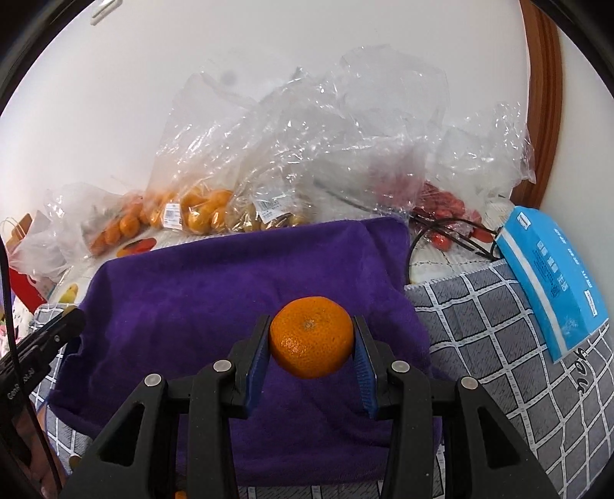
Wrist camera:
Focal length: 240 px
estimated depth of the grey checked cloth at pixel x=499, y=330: 15.1 centimeters
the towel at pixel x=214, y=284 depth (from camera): 22.5 centimeters
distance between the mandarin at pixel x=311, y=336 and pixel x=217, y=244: 17.2 centimeters
